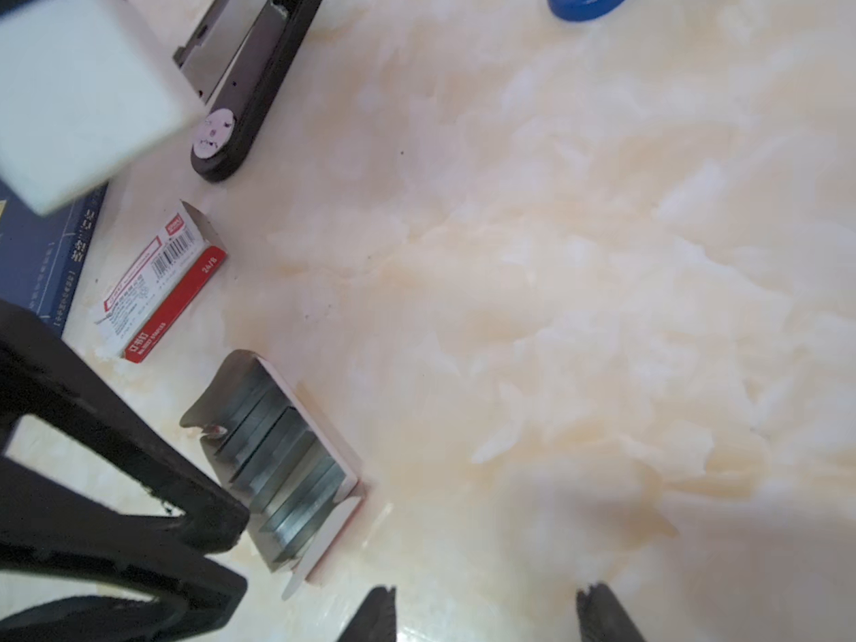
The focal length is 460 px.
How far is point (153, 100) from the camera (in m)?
0.07
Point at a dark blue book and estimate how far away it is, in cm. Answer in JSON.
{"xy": [18, 253], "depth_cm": 28.2}
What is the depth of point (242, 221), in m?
0.23
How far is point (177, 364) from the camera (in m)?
0.21
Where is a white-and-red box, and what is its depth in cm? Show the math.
Position in the image: (182, 256)
Endpoints: (104, 353), (208, 223)
Apparent size = sqrt((208 - 104)^2 + (353 - 223)^2) = 166 px
True size: about 7.6 cm
Depth = focal length * true size / apparent size = 460 * 7.6 / 166 = 21.1 cm
